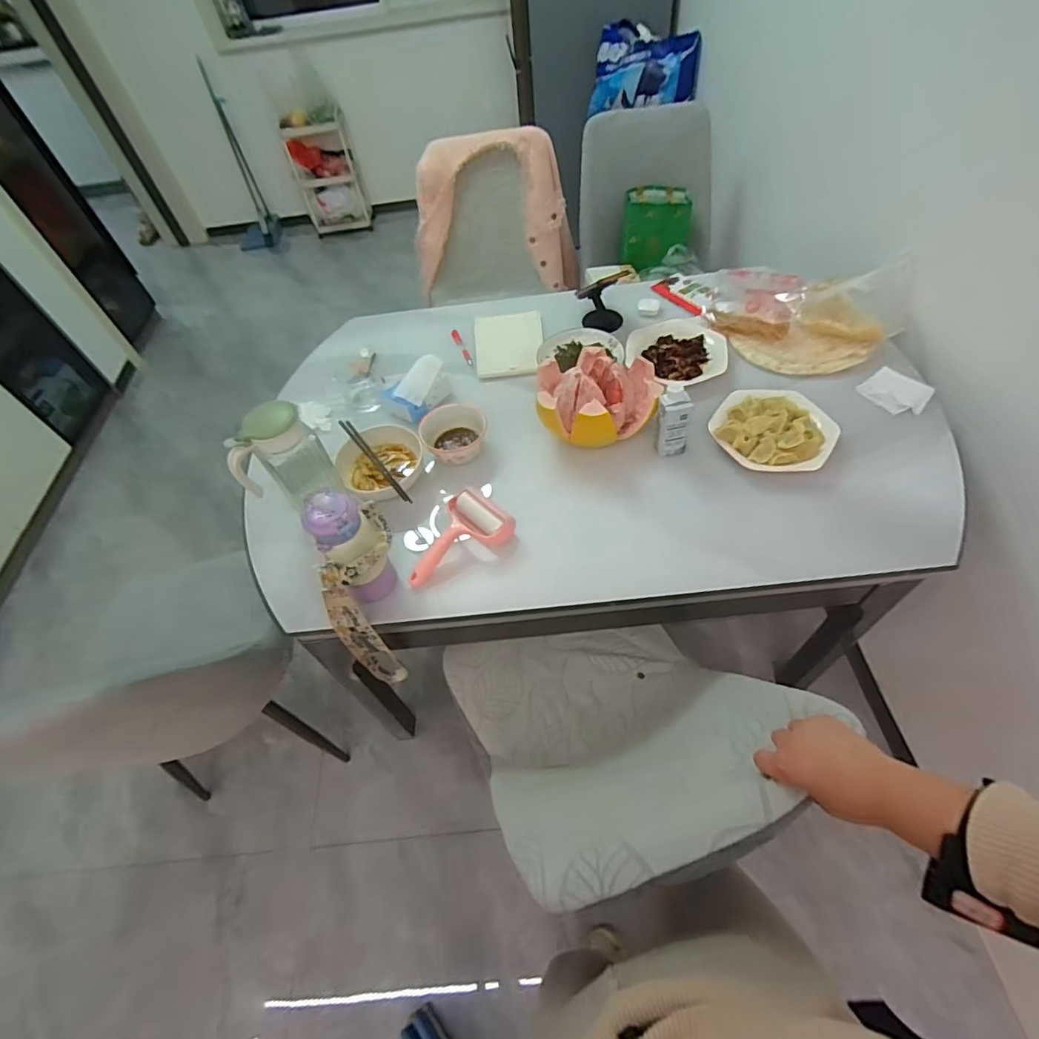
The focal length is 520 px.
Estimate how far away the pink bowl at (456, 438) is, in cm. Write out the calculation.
Opposite edges: (418, 432), (486, 432)
Actual size ≈ 13.0 cm
Apparent size = 486 - 418 = 68 px
Distance = focal length × actual size / apparent size = 520 × 13.0 / 68 = 99.4 cm
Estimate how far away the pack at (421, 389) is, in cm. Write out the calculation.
Opposite edges: (444, 365), (395, 415)
Actual size ≈ 14.3 cm
Apparent size = √((444 - 395)² + (415 - 365)²) = 70 px
Distance = focal length × actual size / apparent size = 520 × 14.3 / 70 = 106.2 cm
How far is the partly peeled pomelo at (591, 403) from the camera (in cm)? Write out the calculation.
Opposite edges: (537, 392), (661, 392)
Actual size ≈ 22.7 cm
Apparent size = 661 - 537 = 124 px
Distance = focal length × actual size / apparent size = 520 × 22.7 / 124 = 95.2 cm
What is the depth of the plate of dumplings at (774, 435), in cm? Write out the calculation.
Opposite edges: (707, 428), (840, 429)
Actual size ≈ 23.7 cm
Apparent size = √((840 - 707)² + (429 - 428)²) = 133 px
Distance = focal length × actual size / apparent size = 520 × 23.7 / 133 = 92.7 cm
